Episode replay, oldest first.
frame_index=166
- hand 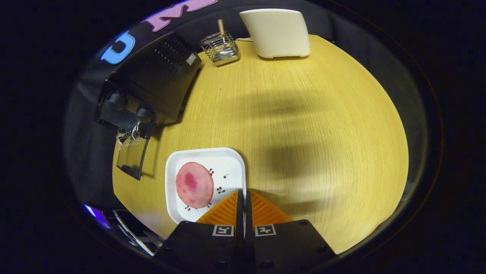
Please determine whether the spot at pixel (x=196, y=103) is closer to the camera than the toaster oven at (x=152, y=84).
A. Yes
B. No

B.

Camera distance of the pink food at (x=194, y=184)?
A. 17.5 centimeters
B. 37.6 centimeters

A.

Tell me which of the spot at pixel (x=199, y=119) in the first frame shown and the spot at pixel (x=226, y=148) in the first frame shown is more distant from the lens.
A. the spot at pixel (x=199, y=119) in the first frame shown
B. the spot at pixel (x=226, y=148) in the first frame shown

A.

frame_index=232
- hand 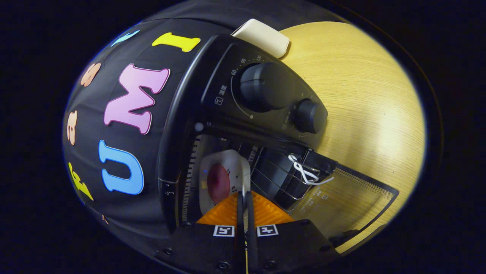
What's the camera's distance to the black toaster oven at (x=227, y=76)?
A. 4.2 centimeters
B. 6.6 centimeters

B.

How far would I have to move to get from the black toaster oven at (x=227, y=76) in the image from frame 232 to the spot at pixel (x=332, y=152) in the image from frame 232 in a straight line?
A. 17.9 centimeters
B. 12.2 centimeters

A.

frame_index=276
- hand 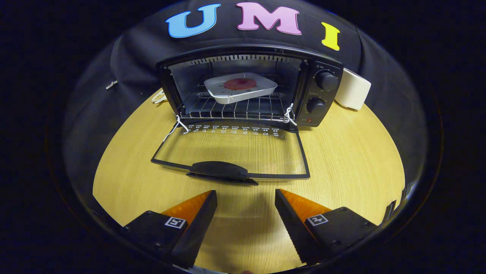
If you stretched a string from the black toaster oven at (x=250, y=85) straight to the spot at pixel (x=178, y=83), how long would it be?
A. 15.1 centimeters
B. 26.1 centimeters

A.

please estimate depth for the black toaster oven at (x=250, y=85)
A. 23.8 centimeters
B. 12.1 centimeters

A.

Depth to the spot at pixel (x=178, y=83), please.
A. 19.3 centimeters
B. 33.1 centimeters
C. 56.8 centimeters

A.

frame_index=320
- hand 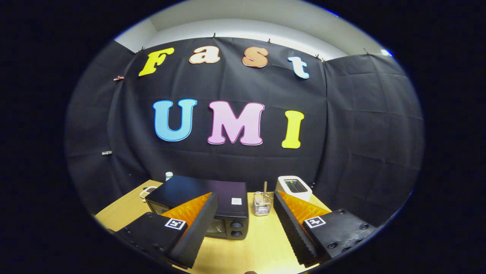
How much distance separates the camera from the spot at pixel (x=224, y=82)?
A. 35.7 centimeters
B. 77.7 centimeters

B.

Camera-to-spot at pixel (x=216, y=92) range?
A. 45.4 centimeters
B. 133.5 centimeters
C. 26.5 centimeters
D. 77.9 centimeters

D.

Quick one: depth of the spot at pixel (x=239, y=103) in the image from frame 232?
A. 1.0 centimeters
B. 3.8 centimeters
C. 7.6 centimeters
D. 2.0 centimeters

C.

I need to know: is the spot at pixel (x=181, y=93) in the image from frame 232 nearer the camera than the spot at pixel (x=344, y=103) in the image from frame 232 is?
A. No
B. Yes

B.

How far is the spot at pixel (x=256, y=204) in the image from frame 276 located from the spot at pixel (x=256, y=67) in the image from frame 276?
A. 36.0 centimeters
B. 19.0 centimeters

A.

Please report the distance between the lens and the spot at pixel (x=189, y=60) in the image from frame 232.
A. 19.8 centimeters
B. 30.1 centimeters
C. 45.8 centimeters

C.

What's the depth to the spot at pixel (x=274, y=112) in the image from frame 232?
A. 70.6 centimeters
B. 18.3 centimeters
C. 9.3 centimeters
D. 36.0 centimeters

C.

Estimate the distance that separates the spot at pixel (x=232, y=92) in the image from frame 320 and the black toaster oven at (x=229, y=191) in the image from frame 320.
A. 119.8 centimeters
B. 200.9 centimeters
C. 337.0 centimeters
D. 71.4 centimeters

D.

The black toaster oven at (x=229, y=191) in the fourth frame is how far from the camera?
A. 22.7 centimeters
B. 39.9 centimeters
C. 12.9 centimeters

B.

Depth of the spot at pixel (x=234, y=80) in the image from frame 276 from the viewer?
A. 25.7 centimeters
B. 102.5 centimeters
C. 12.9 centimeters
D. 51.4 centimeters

A.

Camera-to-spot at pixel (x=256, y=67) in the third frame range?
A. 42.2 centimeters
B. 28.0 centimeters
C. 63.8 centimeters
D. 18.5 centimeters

B.

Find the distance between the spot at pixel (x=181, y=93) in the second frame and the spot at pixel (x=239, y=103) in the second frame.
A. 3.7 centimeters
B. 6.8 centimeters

A.

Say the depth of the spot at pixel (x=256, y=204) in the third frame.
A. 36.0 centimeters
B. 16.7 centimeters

B.

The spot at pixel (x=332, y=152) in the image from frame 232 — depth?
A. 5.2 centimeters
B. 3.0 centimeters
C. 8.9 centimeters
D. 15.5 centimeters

D.

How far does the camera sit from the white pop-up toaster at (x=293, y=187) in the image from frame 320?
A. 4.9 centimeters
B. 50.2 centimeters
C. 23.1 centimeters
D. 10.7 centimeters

B.

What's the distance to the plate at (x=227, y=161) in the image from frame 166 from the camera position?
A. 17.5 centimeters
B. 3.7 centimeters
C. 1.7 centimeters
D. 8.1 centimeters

A.

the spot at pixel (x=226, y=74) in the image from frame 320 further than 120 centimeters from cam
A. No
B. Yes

A.

